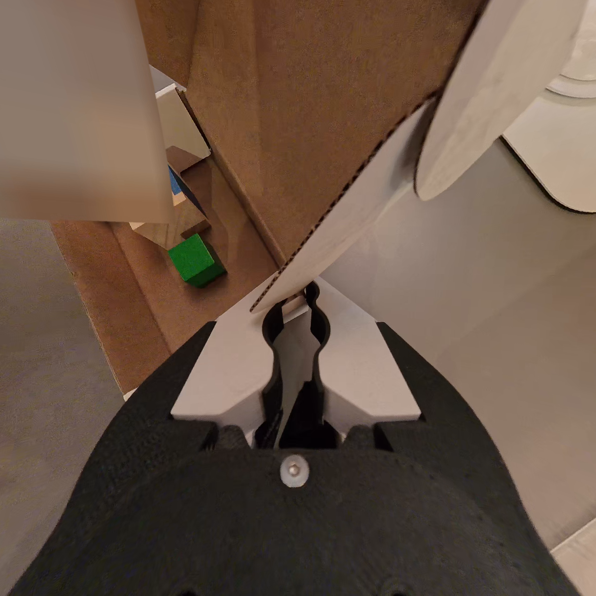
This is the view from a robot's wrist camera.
> Tell me the distance from the viewpoint to the surface at (181, 348). Report lengths in centimeters.
8.2 cm
> How far away does the surface at (288, 446) sit from the point where this was shot? Report lengths in centimeters.
16.5 cm
> Determine the distance from the surface at (528, 419) to the surface at (181, 348). Report lengths in centimeters.
20.6 cm
> What is the true 3D distance from the surface at (288, 446) to the surface at (372, 218)? Report lengths in centimeters.
15.3 cm
> What is the distance between the camera and the surface at (528, 419)? Report lengths in centimeters.
15.7 cm
